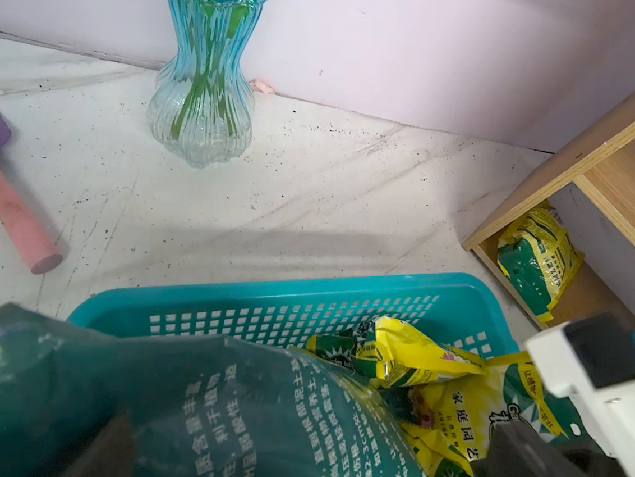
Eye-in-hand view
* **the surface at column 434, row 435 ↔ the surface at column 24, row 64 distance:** 56.2 centimetres.
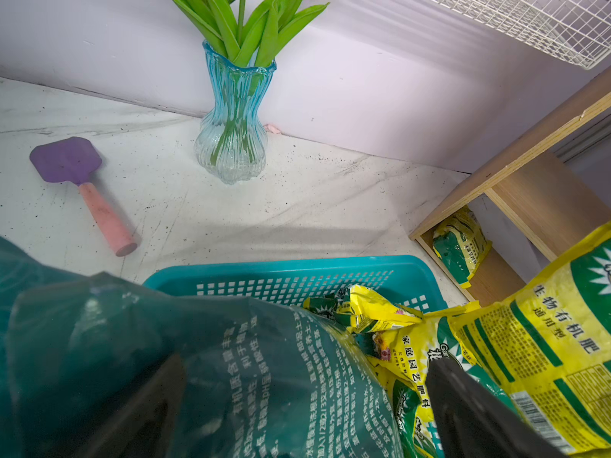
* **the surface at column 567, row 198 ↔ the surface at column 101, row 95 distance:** 80.2 centimetres.
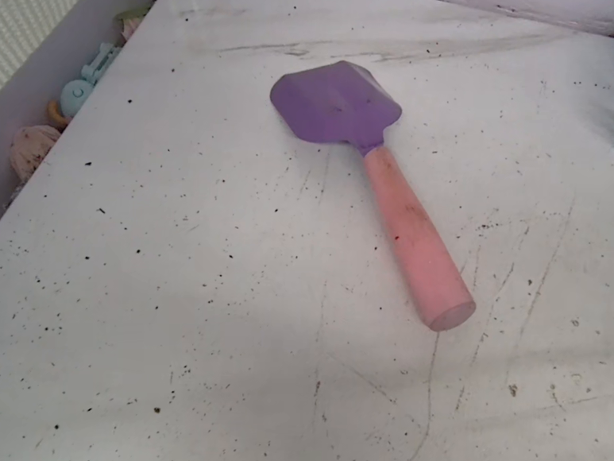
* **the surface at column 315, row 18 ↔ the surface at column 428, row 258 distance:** 22.9 centimetres.
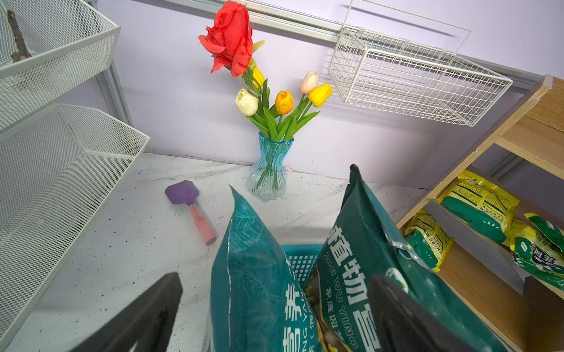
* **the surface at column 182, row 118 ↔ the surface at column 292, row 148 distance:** 32.1 centimetres.
